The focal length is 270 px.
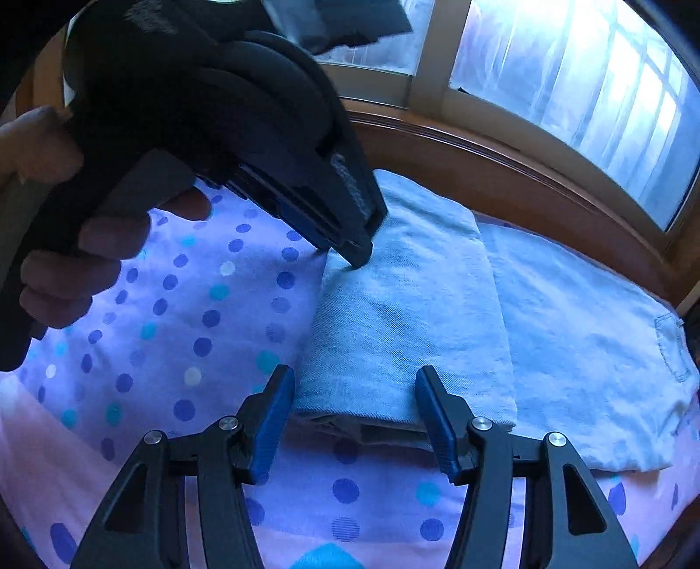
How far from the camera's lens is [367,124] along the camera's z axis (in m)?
0.26

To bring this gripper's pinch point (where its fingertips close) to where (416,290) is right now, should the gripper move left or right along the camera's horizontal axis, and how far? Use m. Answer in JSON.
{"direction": "right", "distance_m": 0.036}

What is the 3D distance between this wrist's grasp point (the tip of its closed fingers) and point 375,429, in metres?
0.03

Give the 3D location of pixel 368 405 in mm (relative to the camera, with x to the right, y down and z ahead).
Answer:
(7, 45, 104)

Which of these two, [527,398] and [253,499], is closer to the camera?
[253,499]

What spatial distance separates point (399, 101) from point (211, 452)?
453mm

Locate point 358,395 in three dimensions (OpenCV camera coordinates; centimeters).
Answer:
(0.3, 4.1, 10.7)

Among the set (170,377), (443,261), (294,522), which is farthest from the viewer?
(443,261)

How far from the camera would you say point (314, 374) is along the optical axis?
11.3cm

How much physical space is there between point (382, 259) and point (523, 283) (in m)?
0.14

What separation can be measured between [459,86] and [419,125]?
5.20 inches

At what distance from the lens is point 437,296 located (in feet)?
0.51

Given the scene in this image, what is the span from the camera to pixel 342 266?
0.16m

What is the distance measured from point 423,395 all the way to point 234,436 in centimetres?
7.3

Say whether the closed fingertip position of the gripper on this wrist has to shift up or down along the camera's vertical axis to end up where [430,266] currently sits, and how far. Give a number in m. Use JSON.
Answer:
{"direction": "up", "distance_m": 0.056}

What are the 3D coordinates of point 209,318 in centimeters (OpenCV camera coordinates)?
(-8.8, 1.4, 15.0)

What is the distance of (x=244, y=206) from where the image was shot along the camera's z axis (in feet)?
0.69

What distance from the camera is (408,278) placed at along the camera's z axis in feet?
0.52

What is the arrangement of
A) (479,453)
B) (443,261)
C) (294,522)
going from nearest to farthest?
(479,453)
(294,522)
(443,261)

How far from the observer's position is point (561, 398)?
13.6 cm

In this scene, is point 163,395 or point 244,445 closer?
point 244,445

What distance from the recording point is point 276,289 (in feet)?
0.56

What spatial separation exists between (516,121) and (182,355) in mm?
506

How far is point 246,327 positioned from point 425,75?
391 millimetres

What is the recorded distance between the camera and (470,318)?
0.15 meters

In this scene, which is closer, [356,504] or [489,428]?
[489,428]

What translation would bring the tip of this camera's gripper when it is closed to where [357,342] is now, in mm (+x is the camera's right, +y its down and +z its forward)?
(2, -15, -4)
